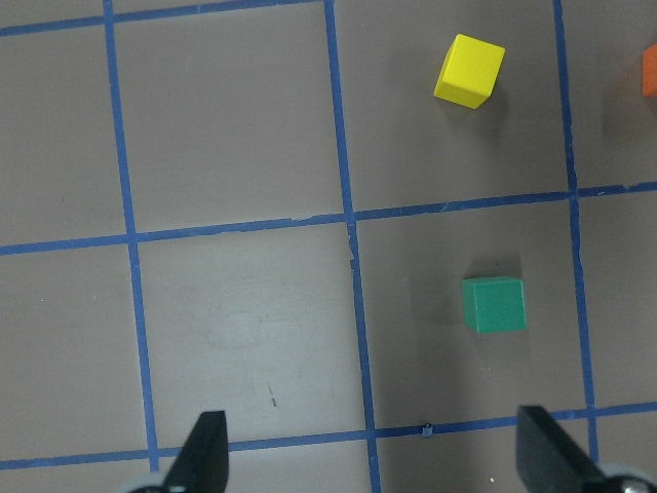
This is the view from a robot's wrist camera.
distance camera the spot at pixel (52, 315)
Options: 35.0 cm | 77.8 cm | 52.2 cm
52.2 cm

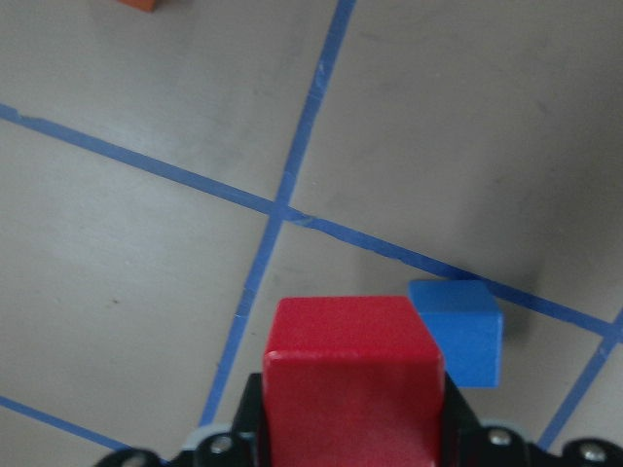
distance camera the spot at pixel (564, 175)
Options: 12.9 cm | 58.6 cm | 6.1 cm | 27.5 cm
27.5 cm

